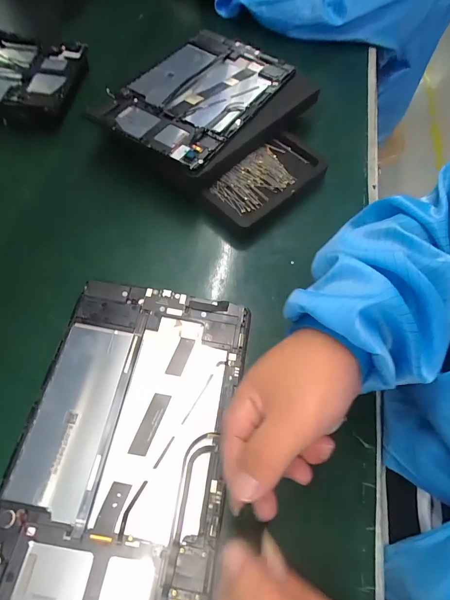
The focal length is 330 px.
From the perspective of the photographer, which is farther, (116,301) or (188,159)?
(188,159)

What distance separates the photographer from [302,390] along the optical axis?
0.589 ft

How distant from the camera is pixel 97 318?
28.4 cm

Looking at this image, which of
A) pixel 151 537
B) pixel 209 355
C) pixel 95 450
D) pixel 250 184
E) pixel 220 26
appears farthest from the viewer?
pixel 220 26

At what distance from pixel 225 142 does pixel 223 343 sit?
0.723ft

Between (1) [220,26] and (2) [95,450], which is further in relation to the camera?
(1) [220,26]

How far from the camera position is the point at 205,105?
0.381m

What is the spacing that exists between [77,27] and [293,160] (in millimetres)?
792

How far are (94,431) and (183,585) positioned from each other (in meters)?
0.115

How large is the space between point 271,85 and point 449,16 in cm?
51.8

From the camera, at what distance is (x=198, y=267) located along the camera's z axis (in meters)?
0.341

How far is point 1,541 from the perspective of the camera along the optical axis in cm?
21.0

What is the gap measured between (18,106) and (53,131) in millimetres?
57

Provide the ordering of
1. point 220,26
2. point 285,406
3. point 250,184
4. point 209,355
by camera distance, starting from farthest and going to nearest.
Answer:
point 220,26 → point 250,184 → point 209,355 → point 285,406

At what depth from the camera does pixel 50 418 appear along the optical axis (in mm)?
248

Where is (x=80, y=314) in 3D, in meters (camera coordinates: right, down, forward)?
(-0.124, 0.012, 0.285)

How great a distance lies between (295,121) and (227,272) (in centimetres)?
23.2

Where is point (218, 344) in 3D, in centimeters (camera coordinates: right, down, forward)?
(-0.6, 3.7, 28.2)

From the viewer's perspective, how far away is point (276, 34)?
57.6 centimetres

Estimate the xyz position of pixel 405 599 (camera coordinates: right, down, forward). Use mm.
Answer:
(123, 205, 226)

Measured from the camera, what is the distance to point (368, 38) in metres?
0.575

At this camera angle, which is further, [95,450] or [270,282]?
[270,282]

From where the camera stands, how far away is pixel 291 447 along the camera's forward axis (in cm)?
17.1
